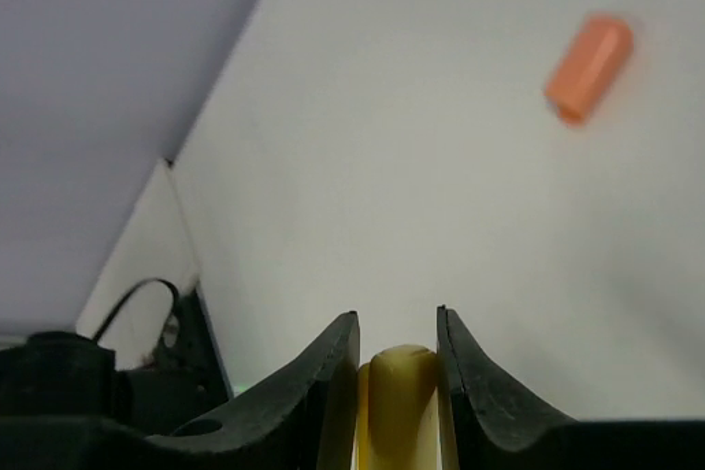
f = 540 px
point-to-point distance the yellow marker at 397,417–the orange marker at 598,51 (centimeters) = 16.6
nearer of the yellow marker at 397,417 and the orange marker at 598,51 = yellow marker
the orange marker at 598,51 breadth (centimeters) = 2.1
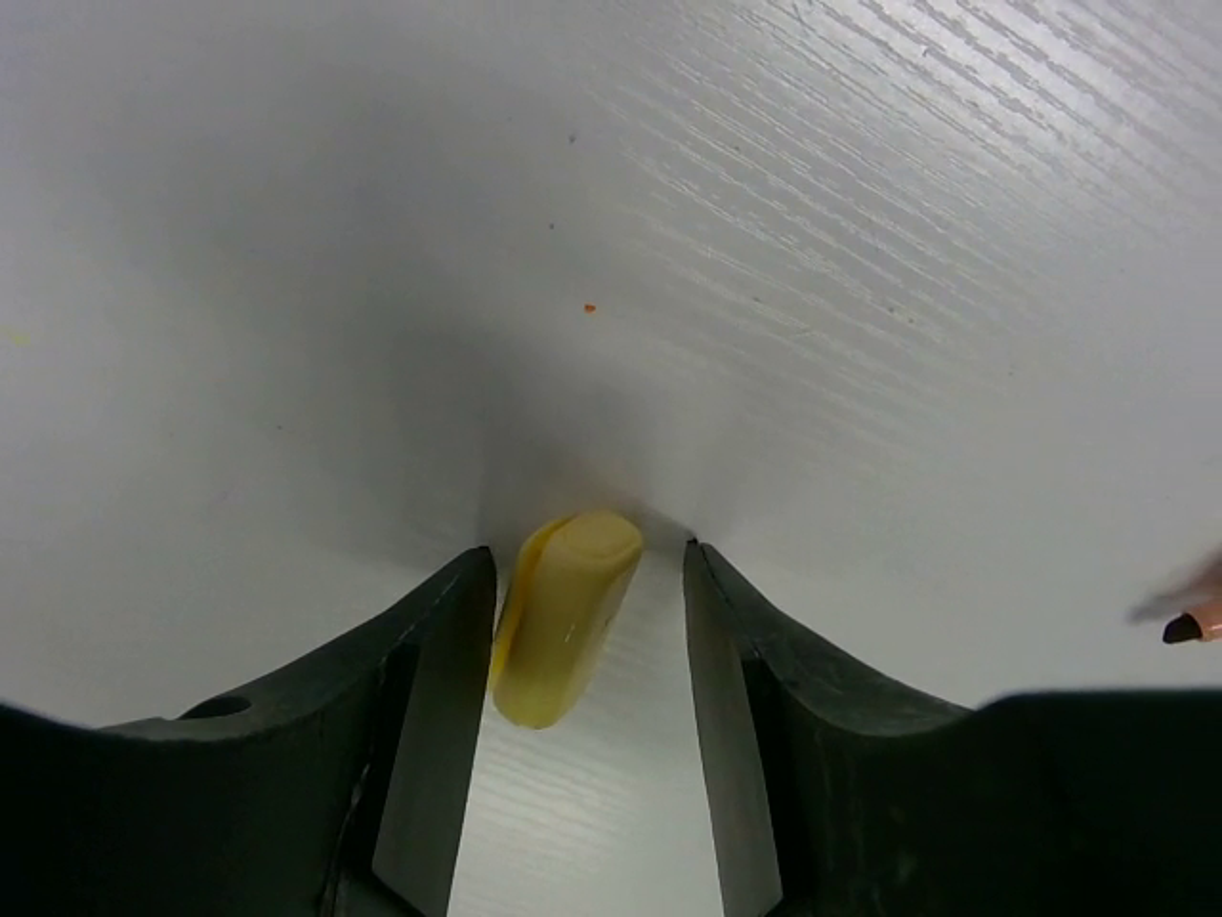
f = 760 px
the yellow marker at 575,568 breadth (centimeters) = 1.9
